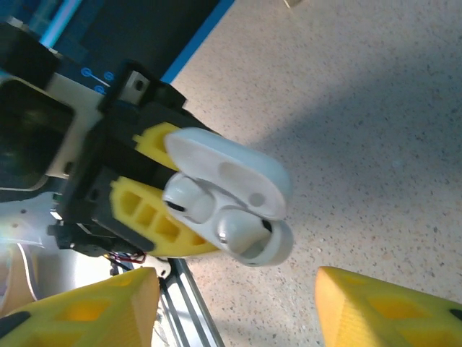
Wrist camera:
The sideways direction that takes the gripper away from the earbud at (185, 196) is right.
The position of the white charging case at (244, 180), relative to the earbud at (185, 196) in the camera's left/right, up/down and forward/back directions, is 2.3 cm right, 0.7 cm up and 1.4 cm back.
